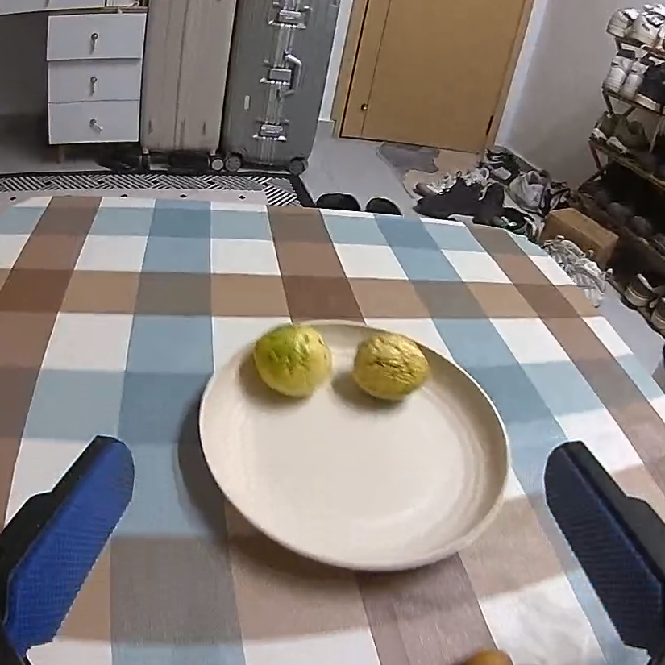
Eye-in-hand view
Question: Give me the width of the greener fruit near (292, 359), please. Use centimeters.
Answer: Approximately 5.0 cm.

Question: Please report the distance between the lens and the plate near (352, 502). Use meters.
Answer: Approximately 0.279 m.

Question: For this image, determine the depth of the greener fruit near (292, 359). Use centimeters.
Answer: Approximately 31.4 cm.

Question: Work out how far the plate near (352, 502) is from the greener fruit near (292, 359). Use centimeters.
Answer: Approximately 9.7 cm.

